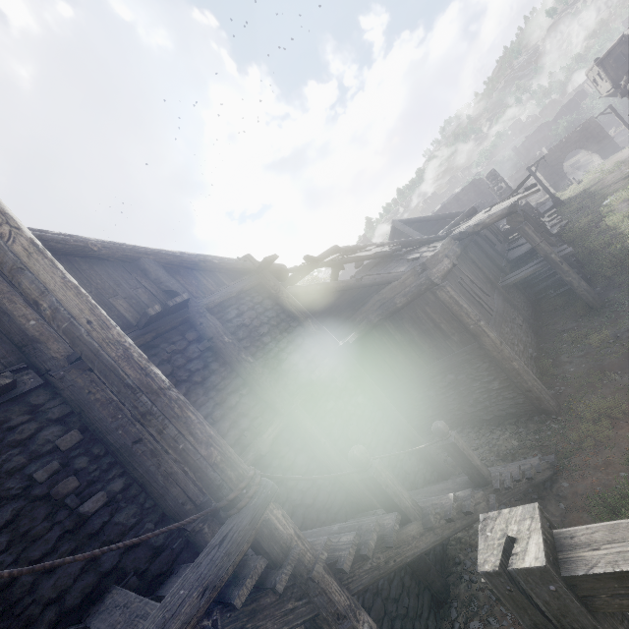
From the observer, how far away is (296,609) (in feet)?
9.05

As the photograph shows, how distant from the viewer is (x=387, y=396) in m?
11.6

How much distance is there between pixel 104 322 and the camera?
311 centimetres

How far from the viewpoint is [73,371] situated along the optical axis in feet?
15.0

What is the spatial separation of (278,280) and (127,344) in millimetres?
6030

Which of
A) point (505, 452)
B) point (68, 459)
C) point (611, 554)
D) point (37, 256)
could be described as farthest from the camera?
point (505, 452)

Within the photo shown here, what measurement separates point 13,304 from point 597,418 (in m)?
12.0

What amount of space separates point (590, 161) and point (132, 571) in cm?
8632

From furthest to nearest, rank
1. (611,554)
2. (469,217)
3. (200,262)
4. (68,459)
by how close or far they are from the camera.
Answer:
(469,217) > (200,262) > (68,459) > (611,554)

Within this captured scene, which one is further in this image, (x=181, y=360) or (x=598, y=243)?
(x=598, y=243)

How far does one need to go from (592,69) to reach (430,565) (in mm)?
44427

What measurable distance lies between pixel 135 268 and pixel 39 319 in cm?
193

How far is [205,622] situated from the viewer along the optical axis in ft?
7.79

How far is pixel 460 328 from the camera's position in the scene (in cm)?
938

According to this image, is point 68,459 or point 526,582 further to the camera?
point 68,459

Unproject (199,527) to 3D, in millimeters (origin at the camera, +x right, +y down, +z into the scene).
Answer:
(-1627, 2997, 4430)

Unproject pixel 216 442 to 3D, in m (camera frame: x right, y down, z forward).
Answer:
(-0.96, 1.26, 3.10)

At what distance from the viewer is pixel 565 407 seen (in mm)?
8500

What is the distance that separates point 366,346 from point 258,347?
5550 millimetres

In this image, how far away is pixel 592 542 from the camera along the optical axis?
124 centimetres

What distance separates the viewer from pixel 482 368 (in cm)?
941

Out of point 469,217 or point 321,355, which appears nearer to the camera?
point 321,355

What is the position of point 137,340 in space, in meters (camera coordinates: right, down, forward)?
(-3.04, 0.45, 5.39)
